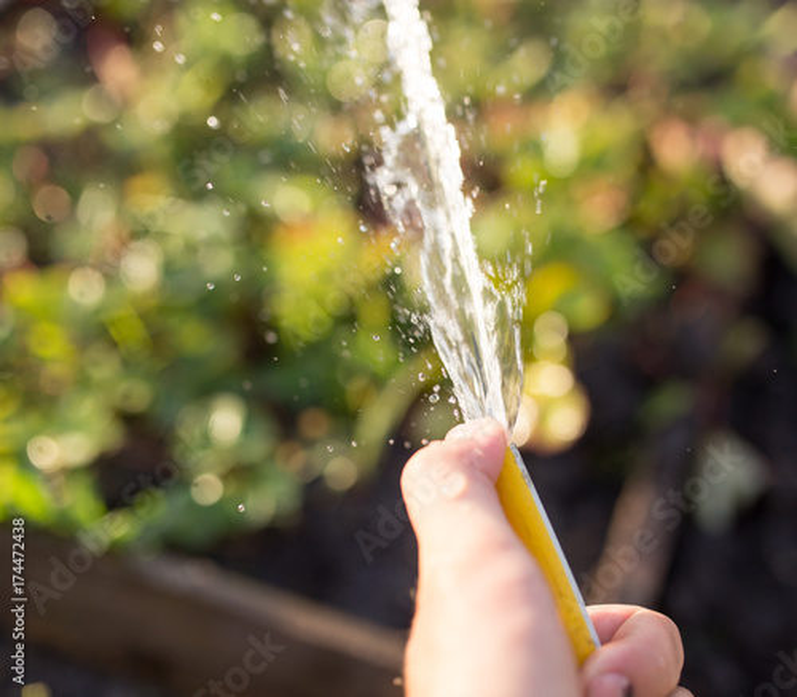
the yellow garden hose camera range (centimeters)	41.2
